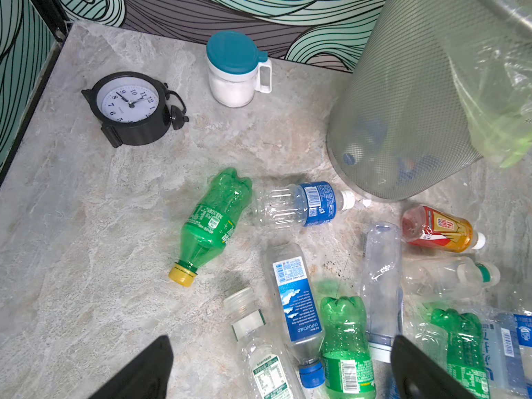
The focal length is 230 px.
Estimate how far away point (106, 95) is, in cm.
35.2
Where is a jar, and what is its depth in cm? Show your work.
Location: (234, 57)
Edge pixels: (208, 71), (271, 65)
Span in the image = sqrt((271 - 208)^2 + (71 - 65)^2) = 63 px
Real span: about 10.7 cm
Depth = focal length * real span / span in the image = 230 * 10.7 / 63 = 39.1 cm
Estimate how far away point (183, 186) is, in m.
0.367
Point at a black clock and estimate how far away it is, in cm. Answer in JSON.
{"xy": [126, 98], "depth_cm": 35.9}
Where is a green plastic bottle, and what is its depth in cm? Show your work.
Location: (344, 350)
Edge pixels: (322, 357), (368, 351)
Span in the image = sqrt((368 - 322)^2 + (357 - 351)^2) = 46 px
Real span: about 5.7 cm
Depth = focal length * real span / span in the image = 230 * 5.7 / 46 = 28.5 cm
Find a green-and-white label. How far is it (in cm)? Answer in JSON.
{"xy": [269, 371], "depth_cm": 25.4}
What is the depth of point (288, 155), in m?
0.427
